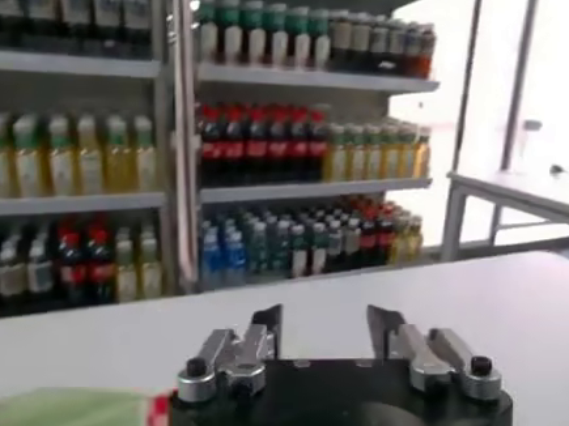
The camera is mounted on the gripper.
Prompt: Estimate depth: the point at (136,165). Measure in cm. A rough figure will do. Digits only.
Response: 123

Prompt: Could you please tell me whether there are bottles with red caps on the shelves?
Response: Yes, there are bottles with red caps on the shelves.

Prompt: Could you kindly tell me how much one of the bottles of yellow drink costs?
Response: I'm afraid I can't tell the price of the yellow drink from the photo.

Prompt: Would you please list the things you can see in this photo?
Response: I can see shelves of bottled drinks, white tabletops, a black and silver gripper, and a pale green item with a red and white edge.

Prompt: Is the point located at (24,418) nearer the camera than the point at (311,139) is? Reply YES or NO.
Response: YES

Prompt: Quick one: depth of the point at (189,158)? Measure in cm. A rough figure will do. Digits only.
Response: 115

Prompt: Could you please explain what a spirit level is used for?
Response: A spirit level is used to check whether a surface is perfectly horizontal or vertical.

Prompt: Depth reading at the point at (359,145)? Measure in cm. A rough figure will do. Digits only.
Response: 147

